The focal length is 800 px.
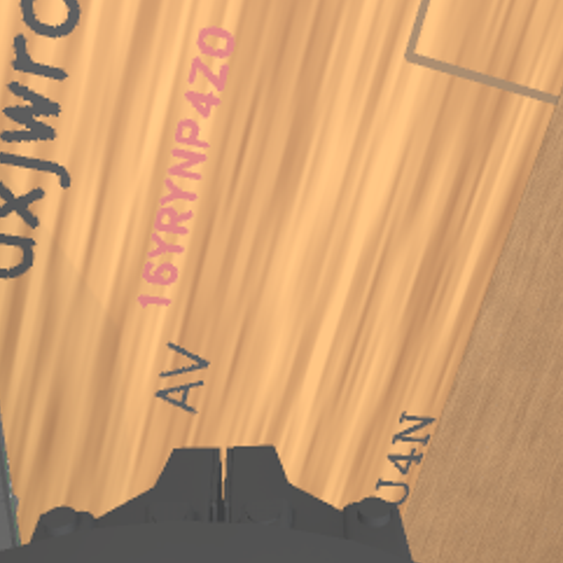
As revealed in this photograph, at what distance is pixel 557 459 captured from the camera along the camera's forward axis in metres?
1.530

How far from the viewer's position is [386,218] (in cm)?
18.1

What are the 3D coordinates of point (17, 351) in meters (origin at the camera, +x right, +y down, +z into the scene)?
(-0.054, 0.014, 0.162)

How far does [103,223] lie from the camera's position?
158 millimetres

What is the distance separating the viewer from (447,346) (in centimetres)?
20.1

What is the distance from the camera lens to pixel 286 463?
0.196 meters

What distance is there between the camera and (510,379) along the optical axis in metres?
1.413

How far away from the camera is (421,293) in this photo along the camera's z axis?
19.2cm

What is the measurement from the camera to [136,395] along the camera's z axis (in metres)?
0.175

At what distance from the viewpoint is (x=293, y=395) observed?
19.0cm
